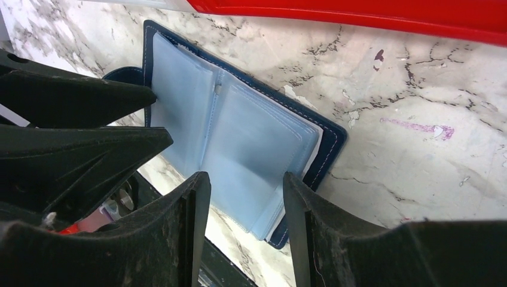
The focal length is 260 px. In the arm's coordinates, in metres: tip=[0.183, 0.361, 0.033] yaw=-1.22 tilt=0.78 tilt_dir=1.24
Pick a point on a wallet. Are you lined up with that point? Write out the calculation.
Wallet: at (249, 136)
Where the gripper would land if it went straight down: (259, 168)
Gap right in the image ≈ -0.008 m
Gap up in the image ≈ 0.020 m
Image right, in the arm's axes = (cos(yaw), sin(yaw)) = (cos(-1.22), sin(-1.22)) = (0.344, -0.939)
Image up, in the arm's axes = (-sin(yaw), cos(yaw)) = (0.939, 0.344)
Move = gap right * image right + gap up * image up = -0.008 * (0.344, -0.939) + 0.020 * (0.939, 0.344) = (0.016, 0.014) m
New position = tip + move = (0.183, 0.361) + (0.016, 0.014) = (0.199, 0.375) m
Distance to move = sqrt(0.016^2 + 0.014^2) = 0.021 m
Lined up (within 0.02 m)? 0.021 >= 0.02, so no
